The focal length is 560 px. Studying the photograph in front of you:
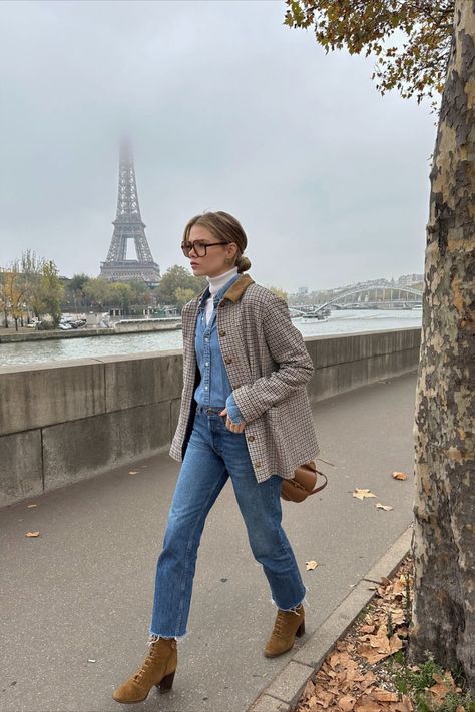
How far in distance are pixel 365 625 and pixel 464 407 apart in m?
1.29

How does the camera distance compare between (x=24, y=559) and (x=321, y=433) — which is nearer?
(x=24, y=559)

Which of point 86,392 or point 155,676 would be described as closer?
point 155,676

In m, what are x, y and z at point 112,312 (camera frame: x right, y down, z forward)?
(-13.25, -4.58, 59.50)

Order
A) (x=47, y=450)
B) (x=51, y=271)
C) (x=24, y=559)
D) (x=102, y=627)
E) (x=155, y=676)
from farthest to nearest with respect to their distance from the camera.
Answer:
(x=51, y=271)
(x=47, y=450)
(x=24, y=559)
(x=102, y=627)
(x=155, y=676)

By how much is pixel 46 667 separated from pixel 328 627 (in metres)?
1.26

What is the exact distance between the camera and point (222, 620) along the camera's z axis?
9.02 feet

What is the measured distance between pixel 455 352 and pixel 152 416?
3.97 meters

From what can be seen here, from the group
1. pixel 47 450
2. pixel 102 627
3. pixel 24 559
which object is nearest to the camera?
pixel 102 627

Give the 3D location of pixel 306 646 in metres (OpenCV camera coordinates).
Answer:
(0.30, 1.28, 2.47)

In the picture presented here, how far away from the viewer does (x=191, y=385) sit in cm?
245

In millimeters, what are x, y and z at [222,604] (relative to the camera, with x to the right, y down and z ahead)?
(-75, 1284, 2895)

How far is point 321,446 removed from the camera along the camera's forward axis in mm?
6160

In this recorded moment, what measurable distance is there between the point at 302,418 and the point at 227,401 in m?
0.37

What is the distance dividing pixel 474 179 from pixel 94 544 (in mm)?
2981

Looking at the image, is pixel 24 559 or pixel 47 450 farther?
pixel 47 450

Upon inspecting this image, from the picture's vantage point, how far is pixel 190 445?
7.89ft

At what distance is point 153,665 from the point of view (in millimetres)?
2166

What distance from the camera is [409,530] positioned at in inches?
146

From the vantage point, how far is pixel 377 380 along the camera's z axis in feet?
37.3

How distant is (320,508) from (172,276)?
53028 millimetres

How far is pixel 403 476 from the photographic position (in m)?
5.03

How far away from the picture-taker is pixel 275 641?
2455mm
